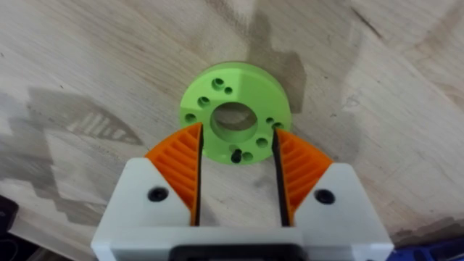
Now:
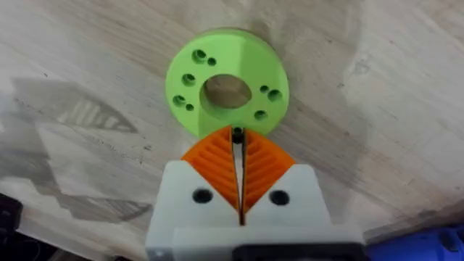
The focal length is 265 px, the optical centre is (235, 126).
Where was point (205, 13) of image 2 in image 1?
[217, 45]
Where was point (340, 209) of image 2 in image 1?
hidden
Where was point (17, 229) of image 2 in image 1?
[9, 230]
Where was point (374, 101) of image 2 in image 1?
[361, 130]
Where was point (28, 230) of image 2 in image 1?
[21, 232]
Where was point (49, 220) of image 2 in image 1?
[44, 222]
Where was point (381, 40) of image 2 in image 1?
[370, 79]
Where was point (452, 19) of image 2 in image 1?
[430, 67]
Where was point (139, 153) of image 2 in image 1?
hidden
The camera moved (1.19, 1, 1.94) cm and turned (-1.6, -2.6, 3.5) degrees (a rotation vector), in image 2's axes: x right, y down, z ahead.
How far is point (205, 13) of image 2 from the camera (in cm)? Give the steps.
Match in image 1: (217, 45)
Lens distortion: small
Without the rotation = (217, 45) rotated by (1.6, 2.6, -3.5) degrees = (224, 38)
Parallax in y = 38 - 13 = 25 px
Pixels from centre = 38 - 126 = -88 px
Depth = (focal length * move down - pixels from centre * move ahead) / parallax = (265 * 1 - (-88) * 1.94) / 25 = (265 - (-170.72)) / 25 = 435.72 / 25 = 17.4 cm
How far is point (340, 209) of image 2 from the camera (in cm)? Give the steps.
Match in image 1: hidden, so can't triangulate
Depth by eye: about 26.6 cm
